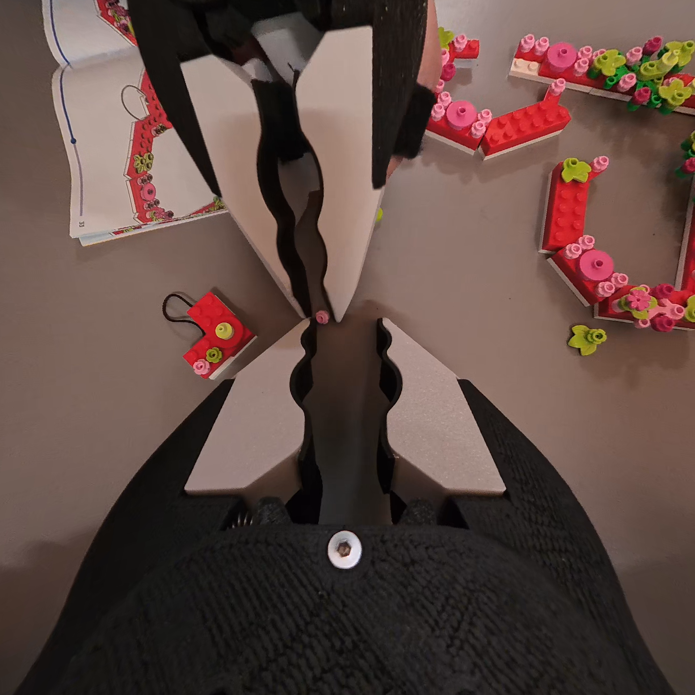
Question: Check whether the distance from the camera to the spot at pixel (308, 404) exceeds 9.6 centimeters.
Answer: Yep.

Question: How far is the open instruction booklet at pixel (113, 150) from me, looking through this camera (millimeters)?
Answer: Approx. 172 millimeters.

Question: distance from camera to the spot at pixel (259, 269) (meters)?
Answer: Approx. 0.162 meters.

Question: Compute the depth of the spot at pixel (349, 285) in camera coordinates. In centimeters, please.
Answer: Approx. 13.1 centimeters.

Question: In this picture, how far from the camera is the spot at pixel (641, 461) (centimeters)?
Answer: Approx. 14.2 centimeters.

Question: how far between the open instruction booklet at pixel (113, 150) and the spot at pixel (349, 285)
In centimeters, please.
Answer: Approx. 17.1 centimeters.

